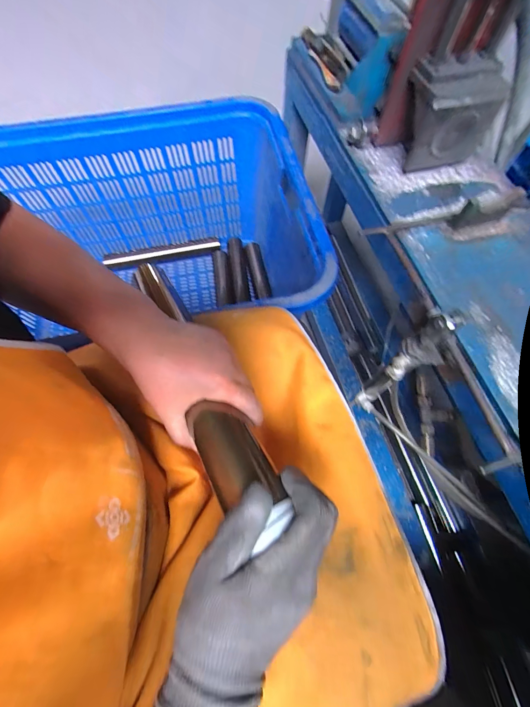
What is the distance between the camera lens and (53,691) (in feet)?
0.468

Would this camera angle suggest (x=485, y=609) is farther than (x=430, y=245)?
Yes

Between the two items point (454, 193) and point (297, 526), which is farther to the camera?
point (454, 193)

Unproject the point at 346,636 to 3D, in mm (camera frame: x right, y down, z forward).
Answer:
(60, 207, 219)

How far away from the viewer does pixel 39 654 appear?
0.144m

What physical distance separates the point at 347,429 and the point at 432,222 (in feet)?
0.963

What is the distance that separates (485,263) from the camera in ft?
1.200

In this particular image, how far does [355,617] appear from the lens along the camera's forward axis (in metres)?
0.223

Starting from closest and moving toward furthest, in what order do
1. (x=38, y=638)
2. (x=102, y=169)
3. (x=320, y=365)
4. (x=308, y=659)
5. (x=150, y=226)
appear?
(x=38, y=638) → (x=308, y=659) → (x=320, y=365) → (x=102, y=169) → (x=150, y=226)

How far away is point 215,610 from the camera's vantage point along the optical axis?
0.171 meters

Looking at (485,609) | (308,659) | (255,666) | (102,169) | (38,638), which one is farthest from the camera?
(102,169)

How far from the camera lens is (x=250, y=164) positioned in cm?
81.4

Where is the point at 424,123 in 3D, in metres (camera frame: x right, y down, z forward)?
(0.195, -0.281, 0.364)

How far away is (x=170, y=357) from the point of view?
25.2 centimetres

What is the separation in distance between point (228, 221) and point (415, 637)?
1.017 meters

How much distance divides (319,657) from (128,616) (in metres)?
0.138

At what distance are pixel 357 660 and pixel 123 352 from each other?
0.291 metres

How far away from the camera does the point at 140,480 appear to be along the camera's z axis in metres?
0.242

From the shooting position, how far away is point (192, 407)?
264mm

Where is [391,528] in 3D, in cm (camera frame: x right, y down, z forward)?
(11.3, 15.6, 26.6)

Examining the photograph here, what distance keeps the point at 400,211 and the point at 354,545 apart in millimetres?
394

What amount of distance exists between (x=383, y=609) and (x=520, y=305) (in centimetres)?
34.6

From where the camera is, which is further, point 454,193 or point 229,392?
point 454,193
